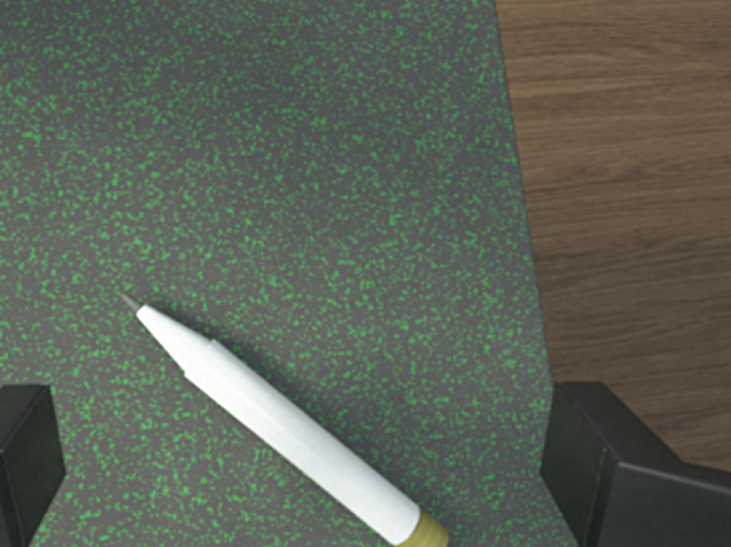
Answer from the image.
Question: I need the offset from my fingertips to the marker along my own left/right, up/down and forward/back axes.
Answer: 0.0 centimeters left, 3.9 centimeters down, 4.7 centimeters forward

Question: Do you need to move left to be aligned with the spot at (488, 300)?
Answer: no

Question: What's the distance between the gripper's fingertips and the spot at (358, 95)?
Answer: roughly 12.6 centimeters

